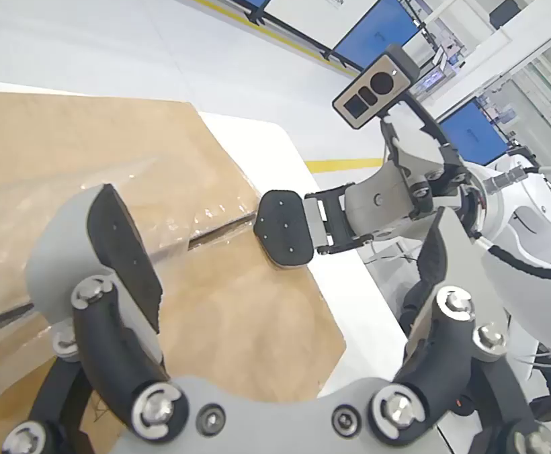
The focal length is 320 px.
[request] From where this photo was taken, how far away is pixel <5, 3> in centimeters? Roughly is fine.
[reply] 112 centimeters from the camera.
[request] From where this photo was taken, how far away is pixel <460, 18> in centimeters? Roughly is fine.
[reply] 526 centimeters from the camera.
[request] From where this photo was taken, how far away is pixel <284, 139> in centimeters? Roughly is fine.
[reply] 70 centimeters from the camera.
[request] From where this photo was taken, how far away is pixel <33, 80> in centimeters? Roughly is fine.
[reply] 107 centimeters from the camera.
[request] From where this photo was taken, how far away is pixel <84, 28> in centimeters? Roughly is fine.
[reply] 135 centimeters from the camera.
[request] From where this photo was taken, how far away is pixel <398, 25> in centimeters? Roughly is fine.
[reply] 408 centimeters from the camera.
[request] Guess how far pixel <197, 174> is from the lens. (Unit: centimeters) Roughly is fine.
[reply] Depth: 24 centimeters.
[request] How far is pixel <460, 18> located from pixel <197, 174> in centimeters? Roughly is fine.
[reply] 711 centimeters or so.
